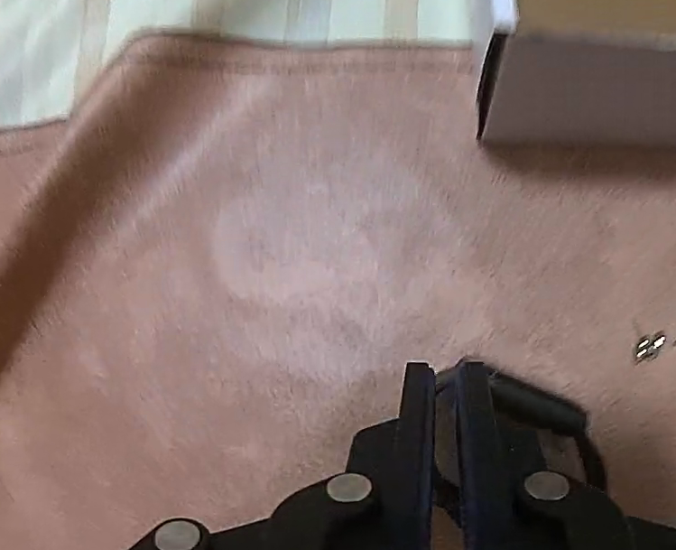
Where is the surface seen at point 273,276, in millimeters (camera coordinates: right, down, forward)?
(-22, 1, 188)

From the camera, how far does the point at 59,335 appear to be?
7.64 inches

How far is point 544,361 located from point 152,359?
0.134 metres

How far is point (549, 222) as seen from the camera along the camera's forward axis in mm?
178

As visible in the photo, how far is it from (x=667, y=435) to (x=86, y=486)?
210 millimetres

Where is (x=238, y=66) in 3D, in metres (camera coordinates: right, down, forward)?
(-0.041, -0.079, 0.202)

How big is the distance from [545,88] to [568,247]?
2.25 inches

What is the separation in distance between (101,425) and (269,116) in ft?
0.427

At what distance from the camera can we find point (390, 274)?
7.22 inches

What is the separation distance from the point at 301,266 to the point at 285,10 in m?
0.103

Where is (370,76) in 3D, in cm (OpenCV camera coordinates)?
(1.1, -7.4, 19.8)

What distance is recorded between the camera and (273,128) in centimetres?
19.8

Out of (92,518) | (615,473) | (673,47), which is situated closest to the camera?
(673,47)

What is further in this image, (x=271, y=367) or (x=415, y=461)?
(x=271, y=367)

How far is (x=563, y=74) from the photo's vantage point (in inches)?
5.48

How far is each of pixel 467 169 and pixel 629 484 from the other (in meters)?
0.124

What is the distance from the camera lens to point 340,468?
0.174 metres

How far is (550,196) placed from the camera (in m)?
0.180

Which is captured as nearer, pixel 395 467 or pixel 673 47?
pixel 395 467

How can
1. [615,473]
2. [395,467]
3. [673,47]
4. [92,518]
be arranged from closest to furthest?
[395,467] → [673,47] → [615,473] → [92,518]

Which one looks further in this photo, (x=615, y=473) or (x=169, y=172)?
(x=169, y=172)

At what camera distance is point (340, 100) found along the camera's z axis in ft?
0.647

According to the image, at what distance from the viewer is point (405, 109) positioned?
193 millimetres
